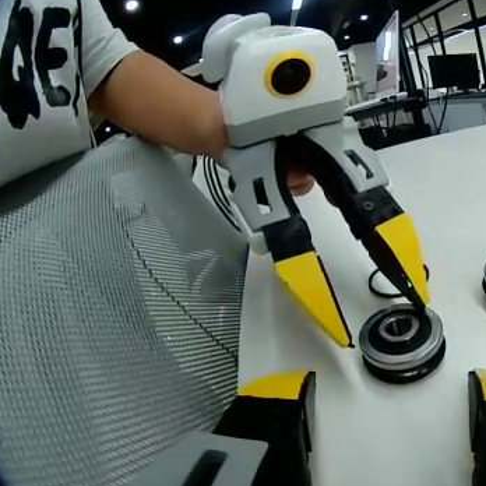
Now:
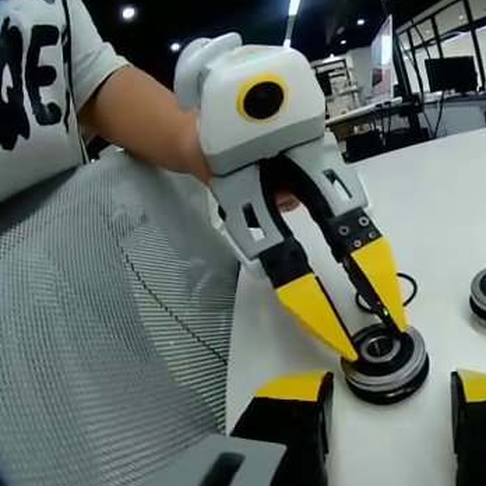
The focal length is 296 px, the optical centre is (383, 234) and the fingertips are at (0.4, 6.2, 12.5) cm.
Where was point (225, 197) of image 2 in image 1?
[238, 169]
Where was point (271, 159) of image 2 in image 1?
[289, 137]
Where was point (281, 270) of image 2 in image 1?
[283, 245]
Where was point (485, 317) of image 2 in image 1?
out of view
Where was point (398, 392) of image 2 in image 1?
[415, 371]
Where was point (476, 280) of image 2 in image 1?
out of view
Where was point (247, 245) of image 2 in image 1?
[254, 217]
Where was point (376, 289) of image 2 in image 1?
[401, 262]
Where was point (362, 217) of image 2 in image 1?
[384, 194]
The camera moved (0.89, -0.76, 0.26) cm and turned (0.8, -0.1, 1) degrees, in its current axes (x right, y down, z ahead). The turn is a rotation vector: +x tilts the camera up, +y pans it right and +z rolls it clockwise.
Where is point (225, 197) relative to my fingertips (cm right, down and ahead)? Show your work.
Same point in image 1: (238, 169)
Lens distortion: too large to triangulate
Estimated depth ≈ 14.3 cm
Right of the camera ≈ -8.5 cm
Down from the camera ≈ -2.0 cm
From the fingertips = (right, down, depth) − fingertips = (-8.5, -2.0, 14.3) − (0.4, 6.2, 12.5) = (-8.9, -8.2, 1.8) cm
Would the fingertips close on that exact spot? no
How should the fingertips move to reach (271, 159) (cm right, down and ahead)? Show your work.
Same point in image 1: (289, 137)
Lens distortion: too large to triangulate
Estimated depth ≈ 16.4 cm
Right of the camera ≈ -6.7 cm
Down from the camera ≈ -4.5 cm
From the fingertips = (right, down, depth) − fingertips = (-6.7, -4.5, 16.4) − (0.4, 6.2, 12.5) = (-7.1, -10.7, 3.9) cm
Would the fingertips close on that exact spot? no
